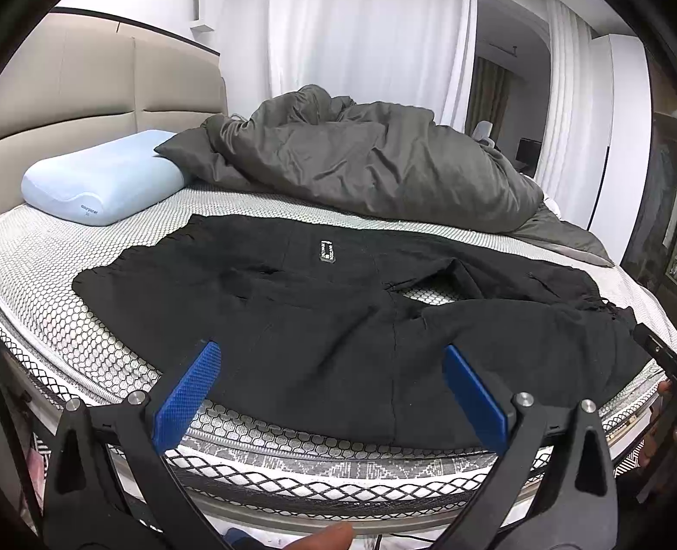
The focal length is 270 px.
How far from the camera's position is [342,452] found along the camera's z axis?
0.181 meters

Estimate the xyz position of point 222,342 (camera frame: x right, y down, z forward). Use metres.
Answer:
(-0.112, 0.067, 0.233)

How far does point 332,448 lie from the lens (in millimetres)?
183

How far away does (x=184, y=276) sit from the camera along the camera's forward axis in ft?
1.046

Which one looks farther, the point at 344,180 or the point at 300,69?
the point at 300,69

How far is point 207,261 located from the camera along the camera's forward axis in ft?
1.180

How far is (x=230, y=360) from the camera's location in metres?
0.218

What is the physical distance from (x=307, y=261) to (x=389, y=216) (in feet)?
1.293

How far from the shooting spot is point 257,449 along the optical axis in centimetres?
17.2

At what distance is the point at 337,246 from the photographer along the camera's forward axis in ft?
1.485

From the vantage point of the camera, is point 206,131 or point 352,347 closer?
point 352,347

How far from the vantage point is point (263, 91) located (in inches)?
80.14

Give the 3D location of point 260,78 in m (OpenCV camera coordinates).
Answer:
(-0.749, -1.889, 1.938)

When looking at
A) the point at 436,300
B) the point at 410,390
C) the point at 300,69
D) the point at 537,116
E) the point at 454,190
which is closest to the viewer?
the point at 410,390

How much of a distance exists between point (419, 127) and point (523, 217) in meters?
0.456

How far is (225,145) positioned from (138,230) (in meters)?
0.454

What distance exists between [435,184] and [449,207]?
0.078 m

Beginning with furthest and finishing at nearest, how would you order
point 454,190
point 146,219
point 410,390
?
point 454,190 > point 146,219 > point 410,390

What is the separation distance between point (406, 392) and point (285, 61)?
2749 millimetres

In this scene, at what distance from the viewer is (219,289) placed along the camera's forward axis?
11.98 inches

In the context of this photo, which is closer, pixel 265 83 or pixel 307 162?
pixel 307 162

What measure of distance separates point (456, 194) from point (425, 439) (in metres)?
0.655

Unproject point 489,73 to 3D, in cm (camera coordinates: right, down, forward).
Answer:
(259.8, -337.7, 293.2)
